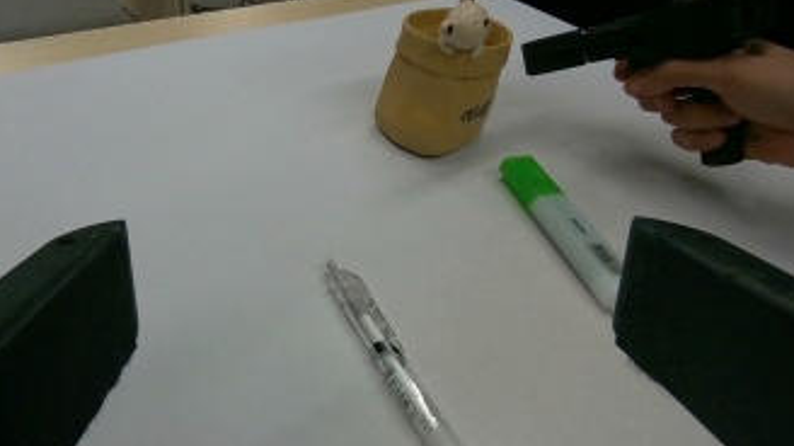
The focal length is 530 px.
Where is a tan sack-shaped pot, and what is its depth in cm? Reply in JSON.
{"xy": [439, 88], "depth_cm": 32.5}
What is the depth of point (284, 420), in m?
0.203
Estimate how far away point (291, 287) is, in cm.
25.6
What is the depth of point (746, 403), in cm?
7.0
